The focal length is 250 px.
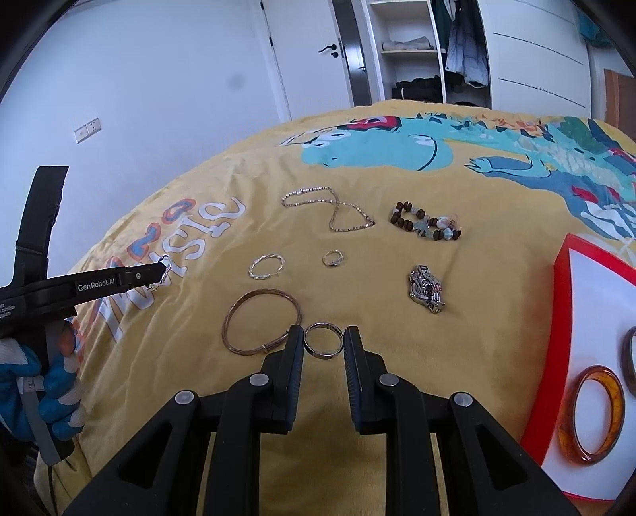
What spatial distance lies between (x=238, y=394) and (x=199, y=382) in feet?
0.384

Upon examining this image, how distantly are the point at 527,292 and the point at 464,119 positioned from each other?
2.405 ft

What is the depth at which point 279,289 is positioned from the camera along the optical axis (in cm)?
21.7

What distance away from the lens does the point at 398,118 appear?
0.619 meters

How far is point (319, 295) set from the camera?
203mm

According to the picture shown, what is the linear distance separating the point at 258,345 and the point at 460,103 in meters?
1.932

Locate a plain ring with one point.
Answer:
[324,341]

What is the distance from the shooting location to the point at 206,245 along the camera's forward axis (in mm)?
293

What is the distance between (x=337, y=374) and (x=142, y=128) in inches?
67.12

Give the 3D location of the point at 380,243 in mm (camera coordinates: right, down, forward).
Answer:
(55, -26, 233)

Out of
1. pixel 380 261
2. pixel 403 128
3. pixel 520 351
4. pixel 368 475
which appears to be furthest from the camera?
pixel 403 128

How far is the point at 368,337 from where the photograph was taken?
0.163 m

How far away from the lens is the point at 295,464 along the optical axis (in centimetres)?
10.5

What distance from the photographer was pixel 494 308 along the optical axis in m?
0.152

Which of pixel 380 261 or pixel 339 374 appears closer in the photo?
pixel 339 374

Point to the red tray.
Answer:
(565, 302)

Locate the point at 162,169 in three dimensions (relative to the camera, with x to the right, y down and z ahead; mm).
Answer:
(-1041, -658, 1234)

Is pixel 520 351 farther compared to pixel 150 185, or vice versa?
pixel 150 185

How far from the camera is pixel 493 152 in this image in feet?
1.162
